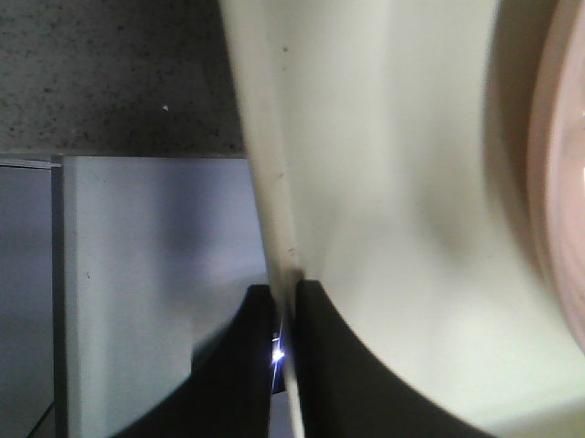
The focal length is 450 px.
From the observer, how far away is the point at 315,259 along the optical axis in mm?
128

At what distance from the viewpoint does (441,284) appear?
0.139 meters

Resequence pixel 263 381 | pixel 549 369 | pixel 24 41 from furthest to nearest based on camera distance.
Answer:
pixel 24 41
pixel 549 369
pixel 263 381

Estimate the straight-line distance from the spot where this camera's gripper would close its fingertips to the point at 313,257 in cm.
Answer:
1.7

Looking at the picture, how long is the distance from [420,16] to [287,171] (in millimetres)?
53

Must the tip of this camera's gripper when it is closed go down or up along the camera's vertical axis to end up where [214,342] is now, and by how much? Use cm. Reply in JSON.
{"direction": "down", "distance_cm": 5.8}

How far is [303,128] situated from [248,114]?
1.6 cm

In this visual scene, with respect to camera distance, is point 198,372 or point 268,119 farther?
point 268,119

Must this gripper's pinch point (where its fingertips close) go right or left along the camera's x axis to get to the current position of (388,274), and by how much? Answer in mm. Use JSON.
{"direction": "right", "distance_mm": 31}

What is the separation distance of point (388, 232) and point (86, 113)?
0.522 feet

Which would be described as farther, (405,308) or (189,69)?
(189,69)

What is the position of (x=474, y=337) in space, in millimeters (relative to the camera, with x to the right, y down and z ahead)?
(62, 45, 146)

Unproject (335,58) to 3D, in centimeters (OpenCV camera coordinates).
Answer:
(1.4, -3.7, 11.9)

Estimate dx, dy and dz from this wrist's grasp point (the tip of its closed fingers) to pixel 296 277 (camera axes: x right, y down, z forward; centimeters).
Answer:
(0.4, -0.8, 0.7)

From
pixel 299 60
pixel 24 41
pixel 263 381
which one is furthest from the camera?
pixel 24 41

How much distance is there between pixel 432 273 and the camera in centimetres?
13.7

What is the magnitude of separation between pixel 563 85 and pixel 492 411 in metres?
0.107

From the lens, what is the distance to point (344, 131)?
123mm

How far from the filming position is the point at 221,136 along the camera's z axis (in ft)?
0.739

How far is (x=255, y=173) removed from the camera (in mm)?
125

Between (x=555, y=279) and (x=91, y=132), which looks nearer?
(x=555, y=279)

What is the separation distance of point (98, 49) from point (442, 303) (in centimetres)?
18.8

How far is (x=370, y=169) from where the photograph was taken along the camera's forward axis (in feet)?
0.415

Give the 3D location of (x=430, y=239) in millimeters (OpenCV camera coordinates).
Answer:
(45, 12, 135)

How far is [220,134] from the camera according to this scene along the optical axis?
0.225m

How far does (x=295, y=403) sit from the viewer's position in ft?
0.351
